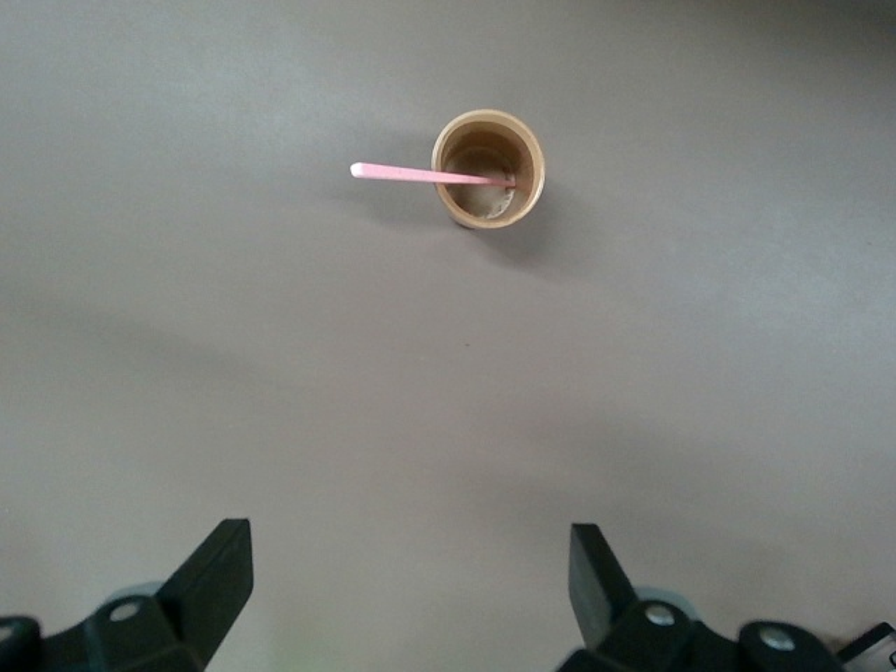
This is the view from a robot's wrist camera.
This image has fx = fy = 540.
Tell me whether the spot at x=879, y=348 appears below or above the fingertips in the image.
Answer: In the image, the spot at x=879, y=348 is above the fingertips.
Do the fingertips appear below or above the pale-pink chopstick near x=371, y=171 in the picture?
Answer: The fingertips appear below the pale-pink chopstick near x=371, y=171 in the picture.
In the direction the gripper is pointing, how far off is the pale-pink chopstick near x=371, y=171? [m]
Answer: 0.180 metres or so.
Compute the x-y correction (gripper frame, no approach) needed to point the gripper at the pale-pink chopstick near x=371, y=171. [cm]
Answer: Move 3.6 centimetres left and 14.0 centimetres up.
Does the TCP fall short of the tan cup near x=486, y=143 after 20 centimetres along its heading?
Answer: yes
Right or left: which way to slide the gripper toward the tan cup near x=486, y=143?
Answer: Going by the photo, right.
